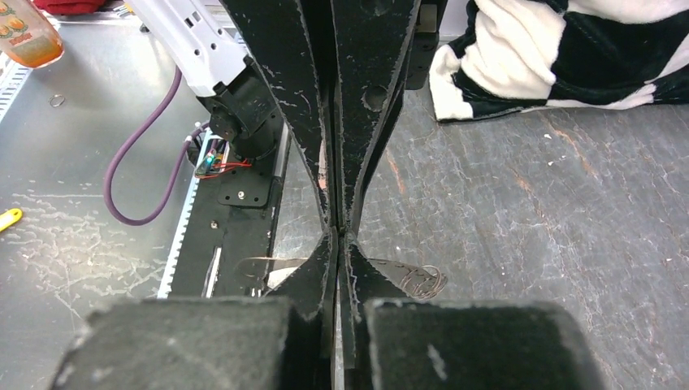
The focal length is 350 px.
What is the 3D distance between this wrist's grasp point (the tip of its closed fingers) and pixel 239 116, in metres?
0.28

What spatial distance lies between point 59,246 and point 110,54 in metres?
0.36

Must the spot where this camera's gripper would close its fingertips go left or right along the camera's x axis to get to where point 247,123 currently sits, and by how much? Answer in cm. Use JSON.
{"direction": "left", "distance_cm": 10.7}

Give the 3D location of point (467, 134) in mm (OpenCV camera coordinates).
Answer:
(186, -92, 521)

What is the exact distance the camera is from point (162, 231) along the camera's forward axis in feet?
1.53

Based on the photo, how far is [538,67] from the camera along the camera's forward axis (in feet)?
1.50

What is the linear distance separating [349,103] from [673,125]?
0.64 m

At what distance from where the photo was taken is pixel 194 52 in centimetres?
35.0

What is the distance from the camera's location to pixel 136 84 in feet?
1.91

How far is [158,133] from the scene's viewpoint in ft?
1.77

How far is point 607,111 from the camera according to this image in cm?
53.2

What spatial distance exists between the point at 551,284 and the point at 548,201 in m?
0.11

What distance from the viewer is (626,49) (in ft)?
1.41

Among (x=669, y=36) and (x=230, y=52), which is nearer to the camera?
(x=230, y=52)

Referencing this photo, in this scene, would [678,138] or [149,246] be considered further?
[678,138]

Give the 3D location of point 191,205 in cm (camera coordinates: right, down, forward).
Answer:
(-20.8, 1.2, 48.0)

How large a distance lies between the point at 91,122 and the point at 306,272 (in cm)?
61.2

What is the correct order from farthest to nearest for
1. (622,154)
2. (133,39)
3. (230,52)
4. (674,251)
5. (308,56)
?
(133,39) → (622,154) → (674,251) → (230,52) → (308,56)

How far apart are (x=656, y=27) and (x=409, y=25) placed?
0.49m

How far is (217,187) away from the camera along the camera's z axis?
48.9 cm

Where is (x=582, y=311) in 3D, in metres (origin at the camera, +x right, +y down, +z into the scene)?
(0.282, 0.136, 0.409)

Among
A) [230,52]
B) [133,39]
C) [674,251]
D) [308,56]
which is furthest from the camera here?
[133,39]

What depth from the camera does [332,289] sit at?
0.09m

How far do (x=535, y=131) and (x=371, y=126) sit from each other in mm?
496

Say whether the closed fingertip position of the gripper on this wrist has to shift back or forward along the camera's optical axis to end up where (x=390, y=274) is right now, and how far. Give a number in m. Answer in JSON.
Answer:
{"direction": "forward", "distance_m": 0.285}

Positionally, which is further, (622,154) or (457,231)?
(622,154)

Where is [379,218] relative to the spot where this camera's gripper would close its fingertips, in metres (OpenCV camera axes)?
(0.050, 0.012, 0.318)
